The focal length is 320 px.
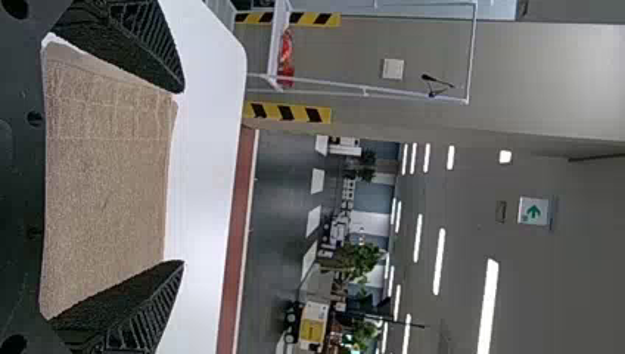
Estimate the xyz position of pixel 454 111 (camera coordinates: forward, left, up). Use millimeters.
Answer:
(1952, -872, 395)

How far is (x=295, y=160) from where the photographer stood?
5.012m

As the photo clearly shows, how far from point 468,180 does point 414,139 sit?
3136 mm

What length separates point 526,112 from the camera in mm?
1883

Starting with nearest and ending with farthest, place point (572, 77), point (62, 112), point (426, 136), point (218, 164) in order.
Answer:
point (62, 112)
point (218, 164)
point (572, 77)
point (426, 136)

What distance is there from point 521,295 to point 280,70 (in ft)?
10.251

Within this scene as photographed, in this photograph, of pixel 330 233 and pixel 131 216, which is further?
pixel 330 233

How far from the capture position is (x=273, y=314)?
4.670 metres

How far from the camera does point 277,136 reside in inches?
155.00

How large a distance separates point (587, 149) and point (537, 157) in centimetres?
110.5

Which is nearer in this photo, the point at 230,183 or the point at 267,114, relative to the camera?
the point at 230,183

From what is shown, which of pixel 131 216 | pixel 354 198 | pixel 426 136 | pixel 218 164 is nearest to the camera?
pixel 131 216

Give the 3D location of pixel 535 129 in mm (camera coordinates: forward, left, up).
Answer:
(1873, -1322, 276)

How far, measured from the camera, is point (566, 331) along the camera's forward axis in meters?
2.418

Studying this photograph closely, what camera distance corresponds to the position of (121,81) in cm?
29.7

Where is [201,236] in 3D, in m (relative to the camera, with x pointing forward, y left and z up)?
(0.511, 0.179, -0.098)

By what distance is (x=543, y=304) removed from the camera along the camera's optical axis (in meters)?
2.740

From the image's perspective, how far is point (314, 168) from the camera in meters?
6.931

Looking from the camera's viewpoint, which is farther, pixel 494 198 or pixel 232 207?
pixel 494 198

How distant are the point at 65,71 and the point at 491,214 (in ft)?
14.964

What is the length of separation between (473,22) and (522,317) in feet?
9.202

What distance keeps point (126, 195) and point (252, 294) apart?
3.533 meters

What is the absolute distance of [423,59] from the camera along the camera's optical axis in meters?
1.994
